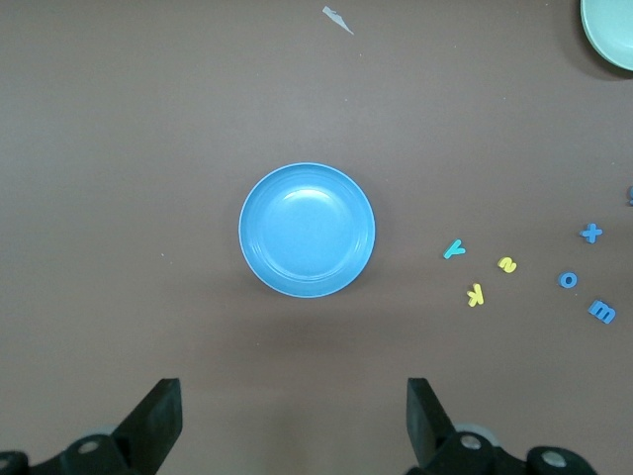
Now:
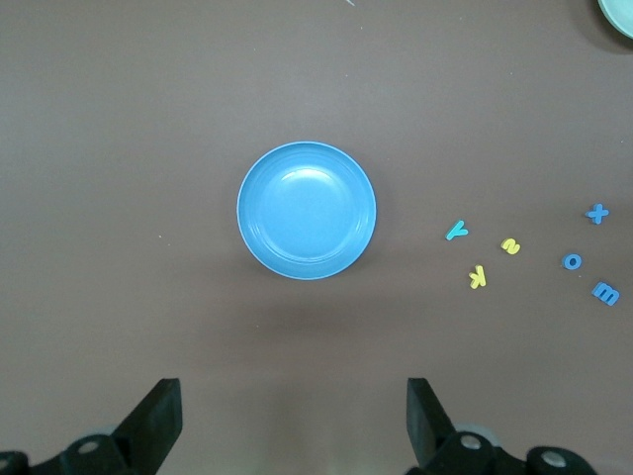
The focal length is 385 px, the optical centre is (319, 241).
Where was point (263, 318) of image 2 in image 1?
[264, 335]
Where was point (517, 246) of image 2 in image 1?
[514, 265]
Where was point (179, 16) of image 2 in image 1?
[185, 43]
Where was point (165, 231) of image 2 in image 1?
[168, 249]
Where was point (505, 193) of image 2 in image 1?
[501, 213]
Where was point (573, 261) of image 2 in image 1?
[569, 280]
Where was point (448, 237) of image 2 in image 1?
[446, 256]
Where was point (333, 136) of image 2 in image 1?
[333, 157]
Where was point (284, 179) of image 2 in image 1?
[285, 199]
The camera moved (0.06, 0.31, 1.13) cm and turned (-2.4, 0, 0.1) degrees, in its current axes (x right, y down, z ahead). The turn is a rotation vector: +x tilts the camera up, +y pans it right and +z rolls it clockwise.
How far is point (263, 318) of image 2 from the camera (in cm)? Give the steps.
Match in image 1: (264, 335)
Lens distortion: small
Without the rotation = (264, 335) rotated by (2.4, 0, -0.1) degrees = (265, 318)
Parallax in x = 265 − 263 = 2 px, too small to triangulate
Depth by eye ≈ 60.0 cm
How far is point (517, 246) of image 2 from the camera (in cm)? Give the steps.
Match in image 1: (514, 265)
Lens distortion: small
Without the rotation = (514, 265) rotated by (2.4, 0, -0.1) degrees = (514, 249)
Parallax in x = 514 − 517 = -3 px, too small to triangulate
Depth by eye ≈ 57.7 cm
